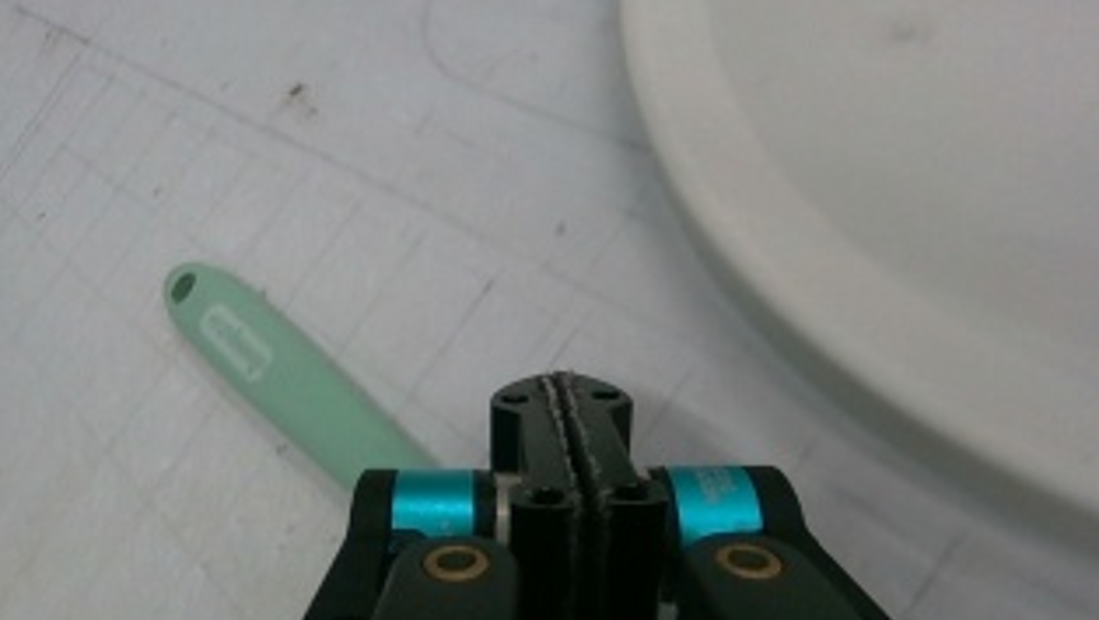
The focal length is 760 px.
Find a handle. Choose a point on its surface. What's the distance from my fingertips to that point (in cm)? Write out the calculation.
Where the fingertips would meet: at (536, 469), depth ≈ 11.2 cm
Handle: at (278, 366), depth ≈ 13.6 cm
Ahead = object depth - fingertip depth = 13.6 - 11.2 = 2.4 cm
Right of the fingertips ≈ -4.4 cm
Down from the fingertips ≈ -1.7 cm
Distance = √(ahead² + right² + down²) = √(2.4² + (-4.4)² + (-1.7)²) = 5.3 cm
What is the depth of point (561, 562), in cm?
7.5
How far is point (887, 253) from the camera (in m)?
0.090
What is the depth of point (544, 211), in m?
0.130
